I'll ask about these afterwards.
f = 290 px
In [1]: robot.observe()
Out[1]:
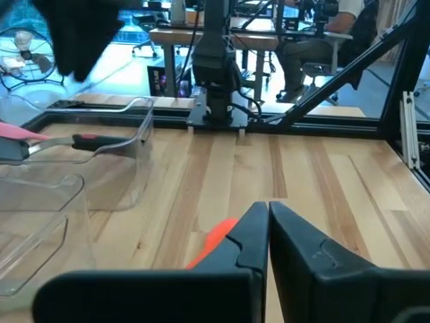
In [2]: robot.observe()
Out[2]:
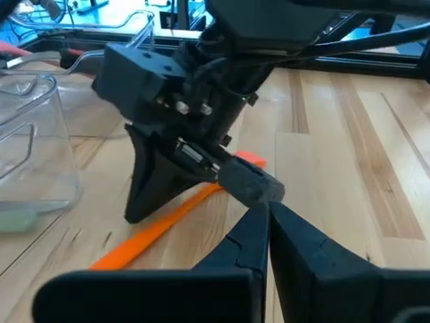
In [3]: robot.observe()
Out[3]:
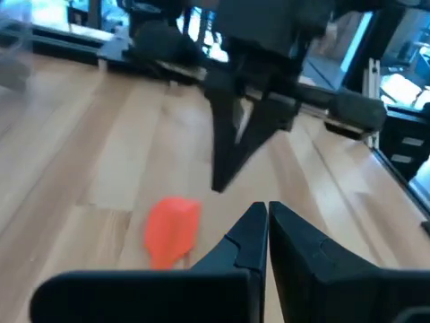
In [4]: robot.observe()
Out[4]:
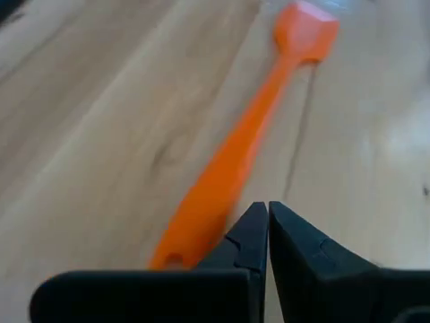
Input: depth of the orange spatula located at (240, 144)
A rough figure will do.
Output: about 128 mm
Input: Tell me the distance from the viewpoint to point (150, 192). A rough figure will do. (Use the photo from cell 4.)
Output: about 112 mm
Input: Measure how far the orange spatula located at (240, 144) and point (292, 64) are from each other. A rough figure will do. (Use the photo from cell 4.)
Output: about 67 mm
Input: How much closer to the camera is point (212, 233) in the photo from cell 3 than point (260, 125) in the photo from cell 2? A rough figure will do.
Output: 142 mm
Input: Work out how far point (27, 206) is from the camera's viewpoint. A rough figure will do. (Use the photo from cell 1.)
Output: about 422 mm
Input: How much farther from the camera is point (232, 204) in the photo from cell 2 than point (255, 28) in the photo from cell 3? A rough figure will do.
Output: 118 mm
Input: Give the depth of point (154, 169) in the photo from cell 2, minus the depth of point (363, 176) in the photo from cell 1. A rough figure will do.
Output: -239 mm
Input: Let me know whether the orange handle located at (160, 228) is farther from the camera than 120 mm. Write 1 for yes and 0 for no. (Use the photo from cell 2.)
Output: 1
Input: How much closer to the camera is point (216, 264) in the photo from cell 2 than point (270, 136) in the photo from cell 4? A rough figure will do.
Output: 77 mm
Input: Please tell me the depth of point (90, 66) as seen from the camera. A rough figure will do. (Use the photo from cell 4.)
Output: about 134 mm
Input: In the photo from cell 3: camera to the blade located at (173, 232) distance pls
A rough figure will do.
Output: about 230 mm
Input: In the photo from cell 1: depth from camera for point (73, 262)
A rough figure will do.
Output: about 340 mm
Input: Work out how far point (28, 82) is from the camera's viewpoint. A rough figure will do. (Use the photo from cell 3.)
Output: about 344 mm
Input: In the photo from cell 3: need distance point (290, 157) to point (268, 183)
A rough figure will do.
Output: about 72 mm
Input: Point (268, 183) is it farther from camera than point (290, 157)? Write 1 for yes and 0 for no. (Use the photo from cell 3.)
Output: 0
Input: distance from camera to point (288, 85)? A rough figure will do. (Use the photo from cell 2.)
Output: about 472 mm
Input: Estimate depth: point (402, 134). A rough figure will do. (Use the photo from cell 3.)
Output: about 542 mm
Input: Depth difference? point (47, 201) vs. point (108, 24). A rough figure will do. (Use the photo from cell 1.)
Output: about 149 mm
